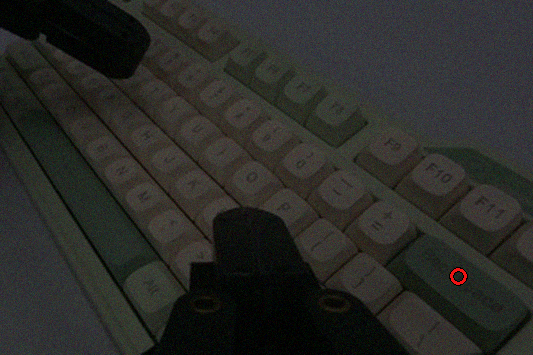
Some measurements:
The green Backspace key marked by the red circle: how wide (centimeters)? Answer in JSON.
{"answer_cm": 1.7}
